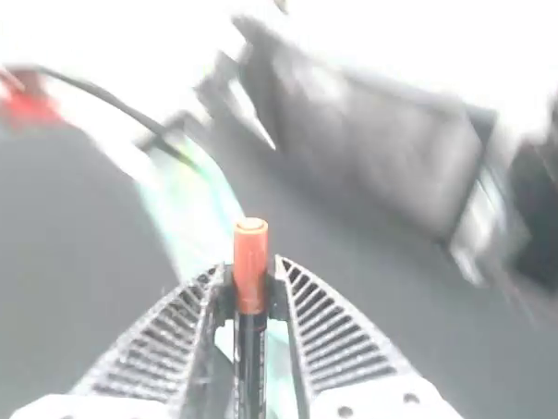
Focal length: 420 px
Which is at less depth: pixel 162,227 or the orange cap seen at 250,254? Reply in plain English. The orange cap seen at 250,254 sits closer.
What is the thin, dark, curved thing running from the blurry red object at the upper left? Cable
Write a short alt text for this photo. A robot gripper with ribbed fingers holds a slim object above a blurry grey surface.
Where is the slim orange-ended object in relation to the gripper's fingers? Between the two fingers
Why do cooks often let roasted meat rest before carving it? Resting helps the meat hold on to more of its juices when it is cut.
